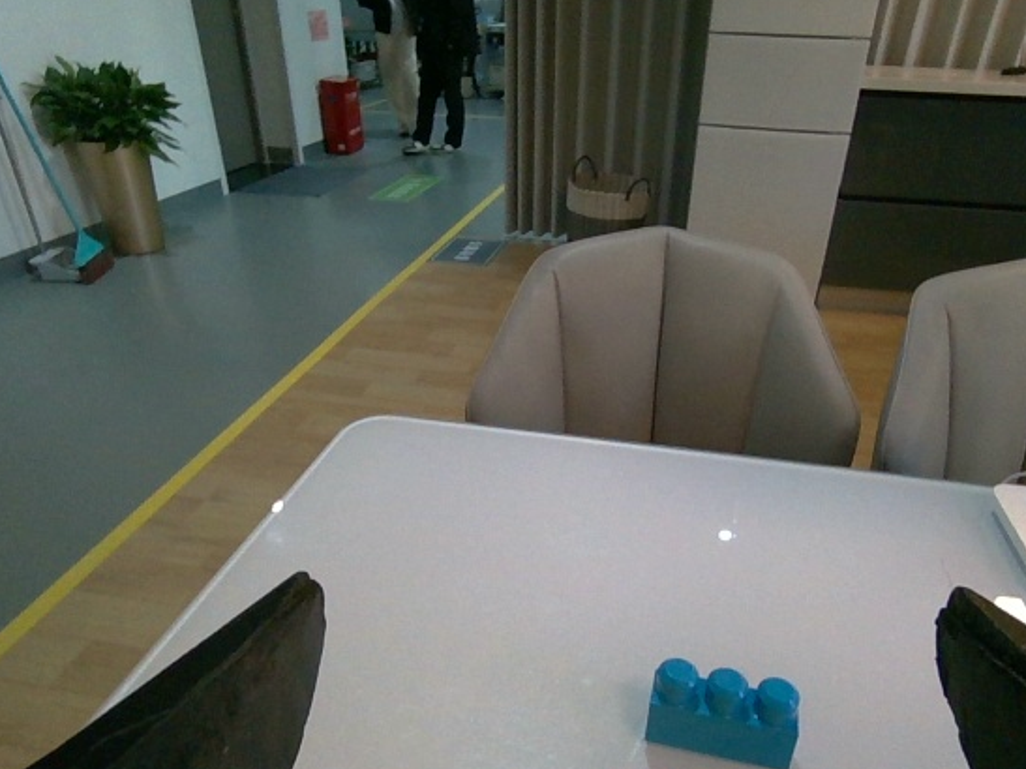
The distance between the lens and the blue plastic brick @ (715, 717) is 46.6 centimeters.
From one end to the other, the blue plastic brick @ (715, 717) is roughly 9.0 centimeters.
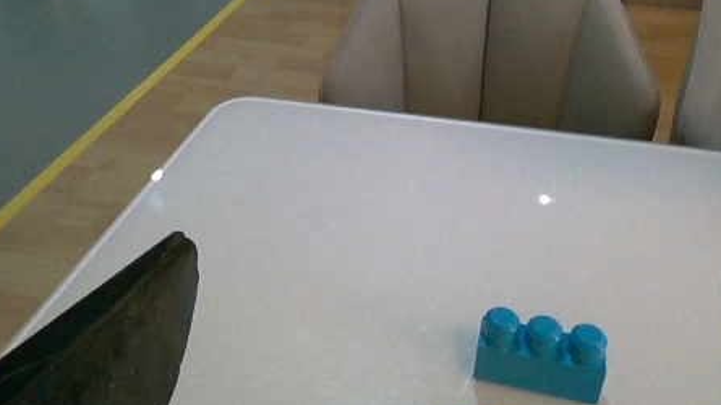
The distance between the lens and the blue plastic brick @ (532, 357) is 46.5 centimeters.
